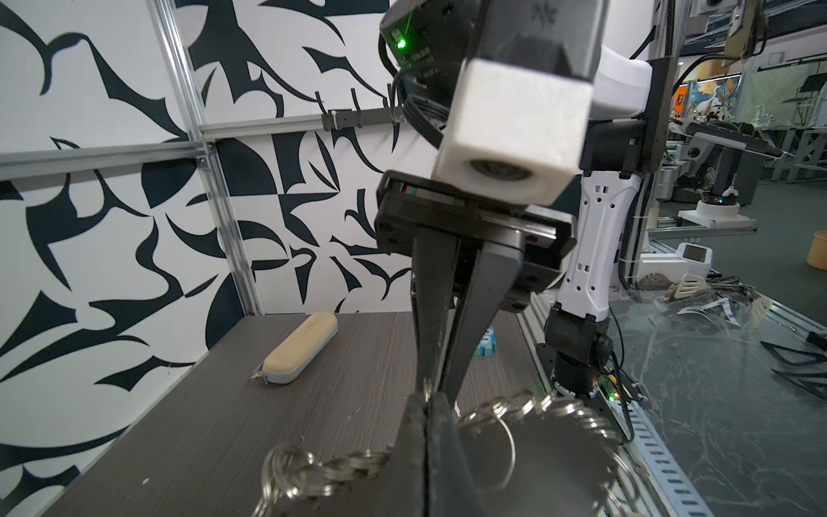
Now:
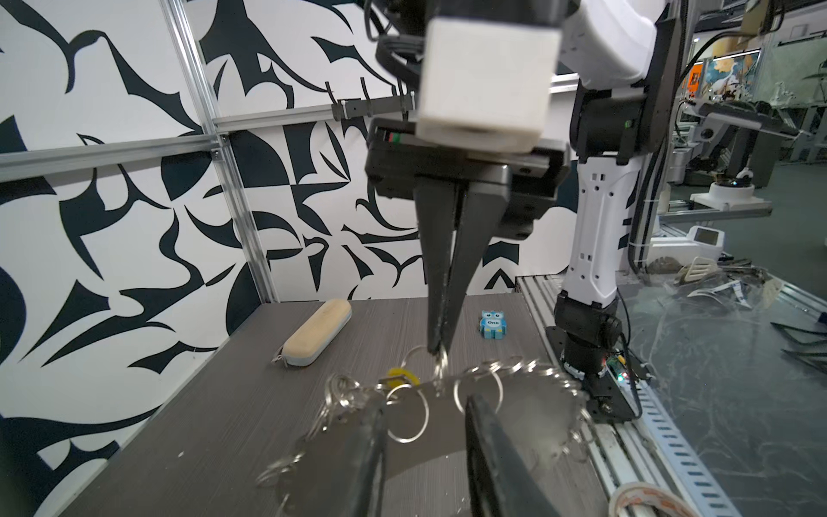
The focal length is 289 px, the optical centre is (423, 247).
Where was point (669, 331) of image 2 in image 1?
[660, 349]
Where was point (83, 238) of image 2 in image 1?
[51, 246]
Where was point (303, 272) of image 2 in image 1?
[289, 283]
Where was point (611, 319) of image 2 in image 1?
[602, 338]
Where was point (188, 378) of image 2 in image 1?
[161, 396]
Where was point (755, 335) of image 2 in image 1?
[745, 355]
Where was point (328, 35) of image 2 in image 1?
[320, 46]
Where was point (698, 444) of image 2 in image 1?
[691, 471]
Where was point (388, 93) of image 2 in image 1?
[379, 105]
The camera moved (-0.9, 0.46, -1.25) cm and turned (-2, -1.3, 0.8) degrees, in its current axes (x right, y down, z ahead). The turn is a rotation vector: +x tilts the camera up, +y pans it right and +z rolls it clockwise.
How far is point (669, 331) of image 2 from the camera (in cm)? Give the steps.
Match in image 1: (660, 349)
Lens distortion: small
With the camera's turn undone = (660, 349) rotated by (2, 1.3, -0.8) degrees = (670, 336)
Shift in y = 336 − 331 = 5 px, too small to triangulate
Estimated depth ≈ 56.3 cm
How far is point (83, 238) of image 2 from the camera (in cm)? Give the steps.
Match in image 1: (51, 246)
Lens distortion: small
With the camera's turn undone = (51, 246) rotated by (2, 1.3, -0.8) degrees = (68, 241)
Shift in x = 68 − 83 = -15 px
Pixels from centre = 68 − 423 = -355 px
Depth = (focal length × move right − pixels from centre × move ahead) ÷ shift = (289 × (-0.9) − (-355) × (-1.25)) ÷ (-15) = (-260.1 − 443.75) ÷ (-15) = -703.85 ÷ (-15) = 46.9 cm
